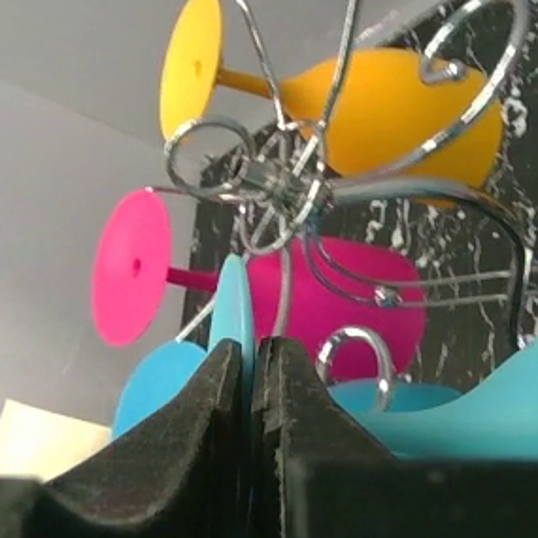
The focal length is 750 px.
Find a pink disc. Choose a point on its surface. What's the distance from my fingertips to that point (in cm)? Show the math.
Where the fingertips would meet: pixel (253, 351), depth ≈ 14.9 cm
Pink disc: pixel (131, 265), depth ≈ 35.8 cm
Ahead = object depth − fingertip depth = 35.8 − 14.9 = 20.9 cm
Right of the fingertips ≈ -7.0 cm
Down from the fingertips ≈ -1.8 cm
Straight-line distance = √(ahead² + right² + down²) = √(20.9² + (-7.0)² + (-1.8)²) = 22.1 cm
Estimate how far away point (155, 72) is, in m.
0.971
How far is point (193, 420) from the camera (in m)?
0.096
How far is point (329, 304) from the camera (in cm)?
38.8
